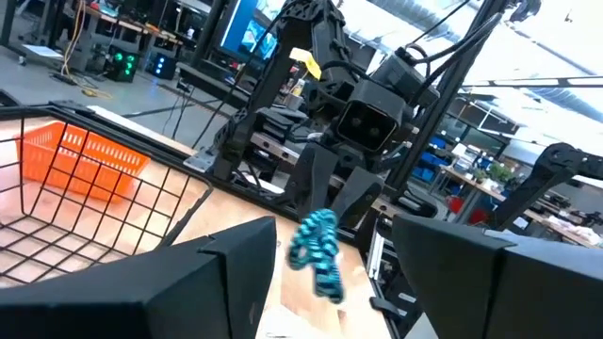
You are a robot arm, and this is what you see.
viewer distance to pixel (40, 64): 11.8 ft
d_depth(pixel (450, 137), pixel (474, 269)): 15.3 ft
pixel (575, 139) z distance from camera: 14.0 ft
